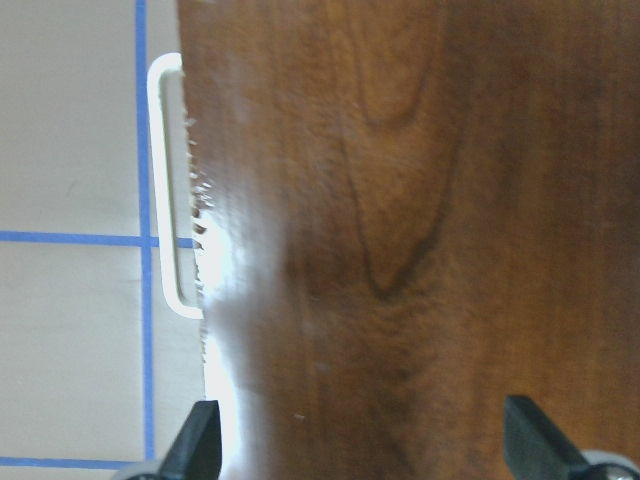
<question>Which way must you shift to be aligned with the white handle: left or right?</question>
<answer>I'd say left.</answer>
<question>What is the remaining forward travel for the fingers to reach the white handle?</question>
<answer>14.4 cm in the pointing direction.</answer>
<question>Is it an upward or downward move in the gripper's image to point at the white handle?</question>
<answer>It has to go up to point at the white handle.</answer>
